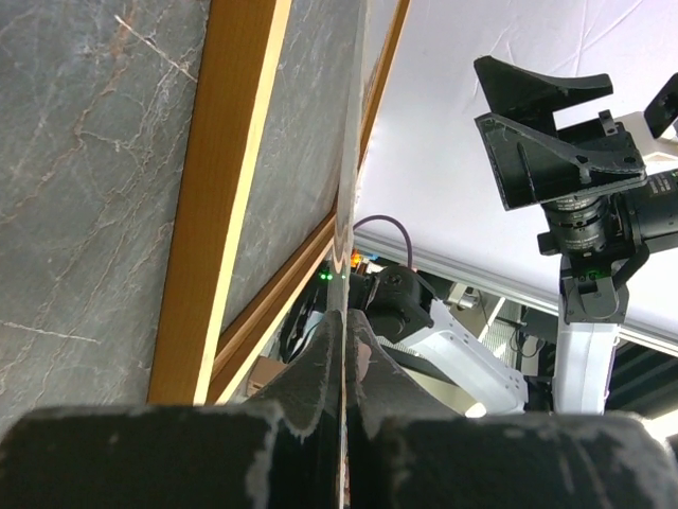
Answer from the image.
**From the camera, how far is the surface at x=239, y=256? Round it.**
roughly 0.26 meters

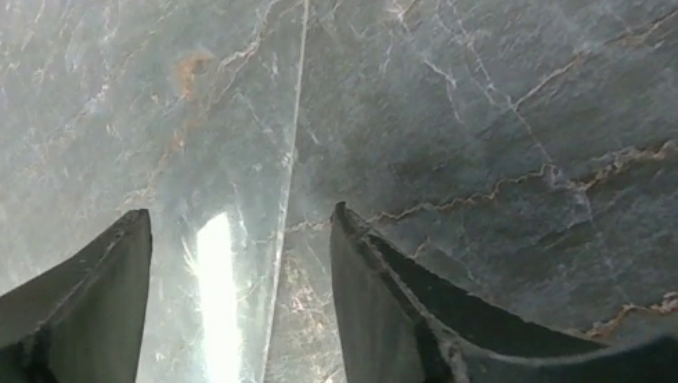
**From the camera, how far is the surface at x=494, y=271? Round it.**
roughly 0.14 meters

